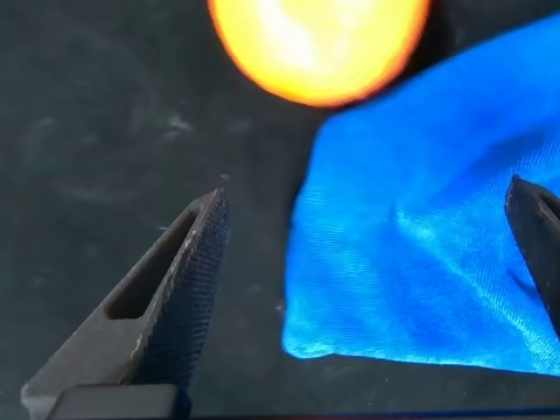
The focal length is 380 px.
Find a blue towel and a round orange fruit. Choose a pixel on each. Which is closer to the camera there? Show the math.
Blue towel: at (483, 210), depth ≈ 15.1 cm
Round orange fruit: at (319, 47), depth ≈ 11.4 cm
Depths: 11.4 < 15.1
Closer to the camera: round orange fruit
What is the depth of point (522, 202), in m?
0.11
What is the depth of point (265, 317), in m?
0.20
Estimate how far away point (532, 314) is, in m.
0.17
